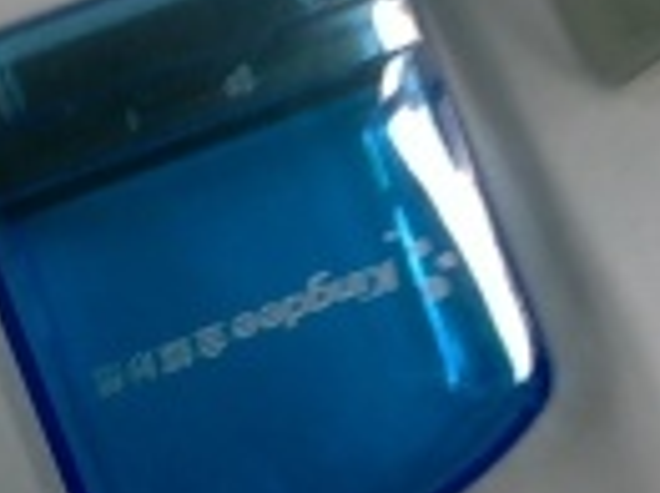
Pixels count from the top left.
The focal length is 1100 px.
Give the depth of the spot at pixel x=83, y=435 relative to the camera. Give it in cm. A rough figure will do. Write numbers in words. Eleven centimetres.
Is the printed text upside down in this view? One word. Yes
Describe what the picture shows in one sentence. A blurry close-up of a glossy blue translucent plastic case with upside-down pale lettering, lying on a light grey surface.
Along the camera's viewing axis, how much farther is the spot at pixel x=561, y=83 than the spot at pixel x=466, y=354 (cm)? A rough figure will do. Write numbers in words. Two centimetres.
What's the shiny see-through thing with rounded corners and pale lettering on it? a blue translucent plastic case
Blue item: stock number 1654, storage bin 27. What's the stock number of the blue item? 1654
